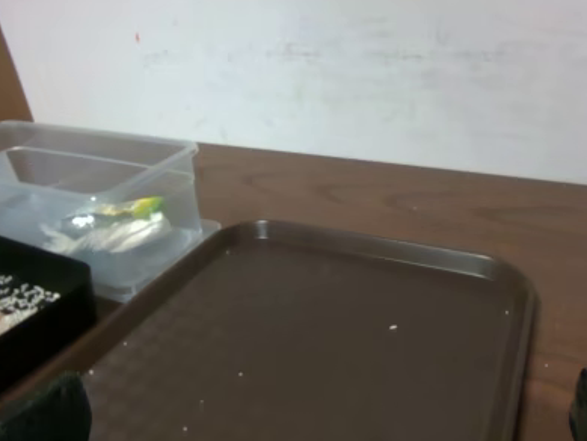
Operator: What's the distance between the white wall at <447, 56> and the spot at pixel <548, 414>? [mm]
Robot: 410 mm
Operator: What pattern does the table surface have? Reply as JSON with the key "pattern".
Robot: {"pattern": "wood grain"}
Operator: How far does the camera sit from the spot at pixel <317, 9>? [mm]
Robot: 610 mm
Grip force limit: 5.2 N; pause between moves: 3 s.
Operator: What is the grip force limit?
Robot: 5.2 N
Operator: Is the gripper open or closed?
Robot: The gripper looks open, with its dark fingers far apart at the left and right edges.
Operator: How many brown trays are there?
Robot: There is one brown tray.
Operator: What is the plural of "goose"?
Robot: The plural of "goose" is "geese".
